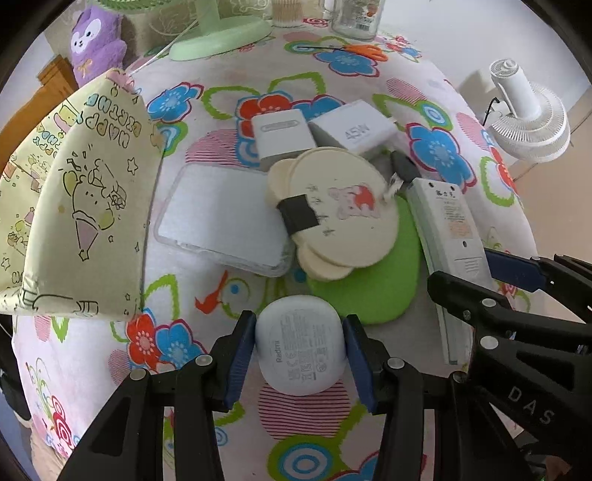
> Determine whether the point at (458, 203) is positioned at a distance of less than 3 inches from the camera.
no
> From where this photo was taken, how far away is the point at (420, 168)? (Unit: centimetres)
16.8 centimetres
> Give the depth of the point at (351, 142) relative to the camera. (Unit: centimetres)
14.2 centimetres
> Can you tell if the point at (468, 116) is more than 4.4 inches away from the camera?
yes
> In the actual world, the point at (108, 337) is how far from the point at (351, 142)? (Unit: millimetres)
230 millimetres
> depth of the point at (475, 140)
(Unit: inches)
7.5 inches
